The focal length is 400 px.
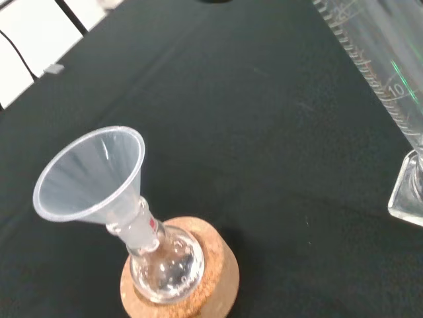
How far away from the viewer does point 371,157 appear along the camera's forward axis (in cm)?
31.1

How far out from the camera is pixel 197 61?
515 mm

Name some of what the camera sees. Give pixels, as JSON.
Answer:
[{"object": "graduated cylinder", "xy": [389, 99]}]

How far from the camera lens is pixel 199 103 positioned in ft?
1.475

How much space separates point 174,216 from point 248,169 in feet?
0.253

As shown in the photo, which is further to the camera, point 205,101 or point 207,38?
point 207,38

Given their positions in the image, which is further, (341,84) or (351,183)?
(341,84)

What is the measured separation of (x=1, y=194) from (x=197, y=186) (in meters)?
0.267

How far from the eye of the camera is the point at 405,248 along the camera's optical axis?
0.837 feet

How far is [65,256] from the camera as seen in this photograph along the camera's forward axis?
14.61 inches

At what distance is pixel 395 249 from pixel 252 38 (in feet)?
1.067

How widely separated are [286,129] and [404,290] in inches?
6.76

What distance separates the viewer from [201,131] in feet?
1.361

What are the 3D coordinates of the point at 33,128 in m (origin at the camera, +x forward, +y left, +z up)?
(0.567, 0.250, 0.043)

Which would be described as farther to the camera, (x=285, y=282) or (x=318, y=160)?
(x=318, y=160)

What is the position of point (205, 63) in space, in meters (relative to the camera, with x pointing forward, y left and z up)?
(0.502, 0.009, 0.119)

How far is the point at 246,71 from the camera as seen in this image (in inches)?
18.02

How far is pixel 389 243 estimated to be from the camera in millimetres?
261
